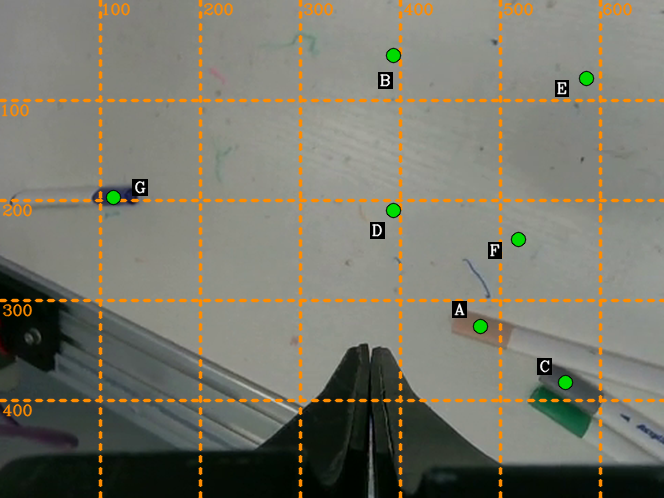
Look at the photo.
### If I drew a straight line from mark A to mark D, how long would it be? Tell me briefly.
approx 3.0 inches

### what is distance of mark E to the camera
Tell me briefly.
Roughly 8.8 inches.

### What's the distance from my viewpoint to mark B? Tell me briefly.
It's roughly 10.2 inches from the lens.

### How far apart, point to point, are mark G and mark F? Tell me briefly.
10.4 inches or so.

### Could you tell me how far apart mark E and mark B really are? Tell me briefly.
I'd say 3.6 inches.

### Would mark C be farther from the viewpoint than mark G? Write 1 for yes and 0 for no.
0

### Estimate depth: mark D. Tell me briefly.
Maybe 11.3 inches.

